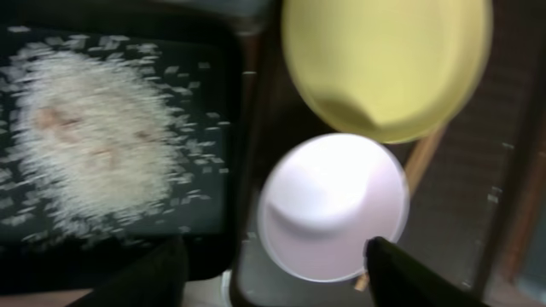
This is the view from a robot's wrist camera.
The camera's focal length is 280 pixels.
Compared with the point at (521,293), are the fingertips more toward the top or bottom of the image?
Top.
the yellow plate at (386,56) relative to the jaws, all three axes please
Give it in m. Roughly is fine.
Right 0.10 m, up 0.04 m and forward 0.19 m.
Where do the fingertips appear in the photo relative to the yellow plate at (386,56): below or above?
Below.
